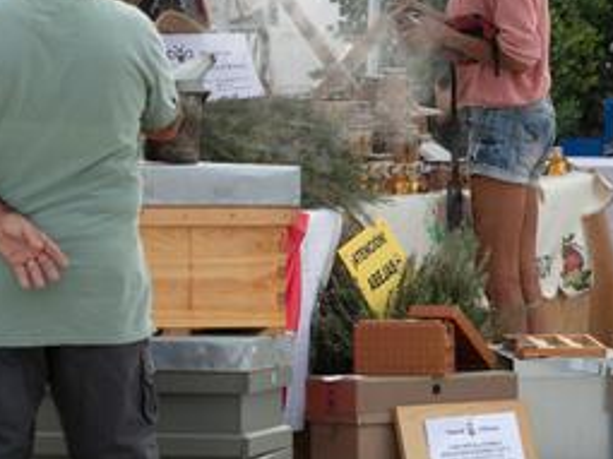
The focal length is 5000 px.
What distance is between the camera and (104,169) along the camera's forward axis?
9983 mm

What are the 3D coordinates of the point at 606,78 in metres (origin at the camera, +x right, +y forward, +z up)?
(1.60, 26.65, 0.81)

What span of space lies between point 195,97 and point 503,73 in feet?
11.8

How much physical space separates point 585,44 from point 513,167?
9.56m

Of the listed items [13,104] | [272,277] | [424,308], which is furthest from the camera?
[424,308]

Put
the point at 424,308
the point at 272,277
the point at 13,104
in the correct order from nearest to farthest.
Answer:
1. the point at 13,104
2. the point at 272,277
3. the point at 424,308

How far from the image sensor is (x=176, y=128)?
11.4 m

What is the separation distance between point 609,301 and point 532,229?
2026mm

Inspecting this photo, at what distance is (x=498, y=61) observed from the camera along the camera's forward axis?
15781 mm

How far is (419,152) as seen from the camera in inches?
650

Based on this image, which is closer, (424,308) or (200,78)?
(200,78)

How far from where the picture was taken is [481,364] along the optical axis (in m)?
14.7

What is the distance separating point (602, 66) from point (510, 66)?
35.1ft

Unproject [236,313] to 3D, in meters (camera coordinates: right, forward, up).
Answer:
(-0.17, 12.21, -0.21)

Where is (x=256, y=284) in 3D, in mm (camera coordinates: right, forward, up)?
(-123, 12229, -135)

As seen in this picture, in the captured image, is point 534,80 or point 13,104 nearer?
point 13,104

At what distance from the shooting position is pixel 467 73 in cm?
1587

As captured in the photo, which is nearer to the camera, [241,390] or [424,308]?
[241,390]

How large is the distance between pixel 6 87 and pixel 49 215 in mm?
266

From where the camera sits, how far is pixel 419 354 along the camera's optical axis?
14.3m

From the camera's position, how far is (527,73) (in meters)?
15.8

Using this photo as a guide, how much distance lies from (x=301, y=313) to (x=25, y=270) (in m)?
4.46

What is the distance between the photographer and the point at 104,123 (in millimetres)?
9919
